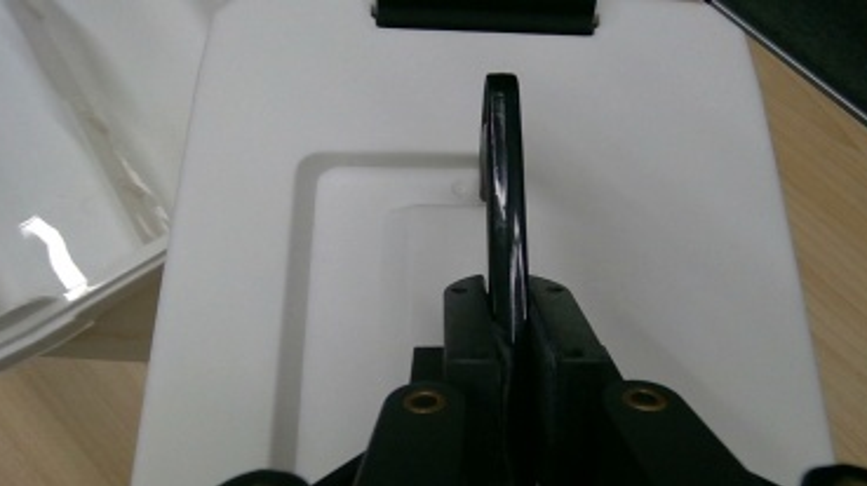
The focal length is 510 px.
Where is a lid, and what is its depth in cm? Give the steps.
Location: (680, 186)
Opposite edges: (164, 285), (782, 212)
Span in the image = √((782 - 164)² + (285 - 212)²) = 622 px
Real span ≈ 18.3 cm
Distance from the camera = focal length × real span / span in the image = 510 × 18.3 / 622 = 15.0 cm
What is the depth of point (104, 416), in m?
0.310
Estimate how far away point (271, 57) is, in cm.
16.2
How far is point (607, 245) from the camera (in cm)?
15.2
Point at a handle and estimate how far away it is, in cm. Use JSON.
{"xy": [503, 177], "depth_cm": 9.2}
